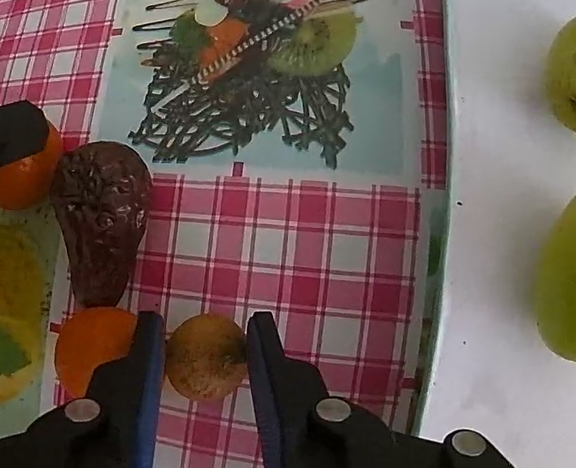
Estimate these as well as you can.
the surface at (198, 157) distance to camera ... 0.15 m.
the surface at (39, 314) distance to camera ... 0.15 m.
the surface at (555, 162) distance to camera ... 0.13 m.
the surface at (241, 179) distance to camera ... 0.15 m.
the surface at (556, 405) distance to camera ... 0.12 m.
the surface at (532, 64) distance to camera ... 0.13 m.
